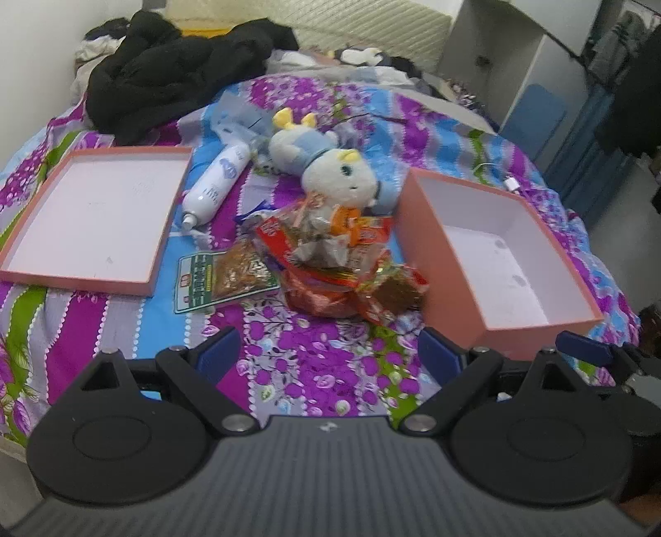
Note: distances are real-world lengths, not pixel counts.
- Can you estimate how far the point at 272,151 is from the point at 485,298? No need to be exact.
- ~0.48 metres
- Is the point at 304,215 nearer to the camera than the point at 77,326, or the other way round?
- the point at 77,326
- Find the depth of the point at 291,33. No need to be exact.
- ~0.99 metres
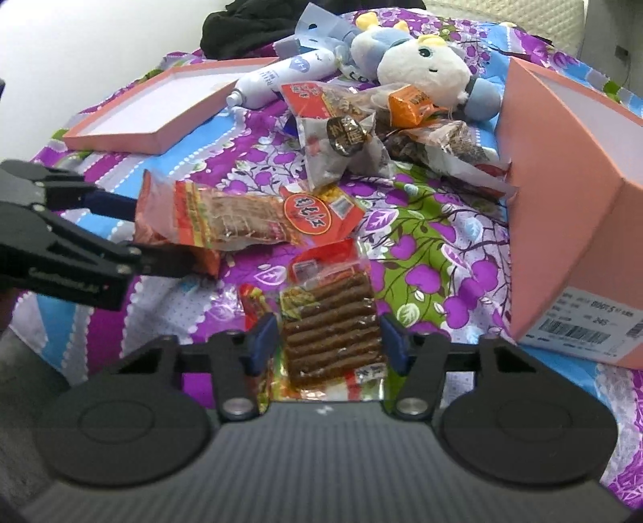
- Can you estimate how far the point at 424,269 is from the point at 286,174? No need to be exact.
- ~0.16 metres
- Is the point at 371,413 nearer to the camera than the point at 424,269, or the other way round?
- the point at 371,413
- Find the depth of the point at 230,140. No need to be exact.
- ~0.33 metres
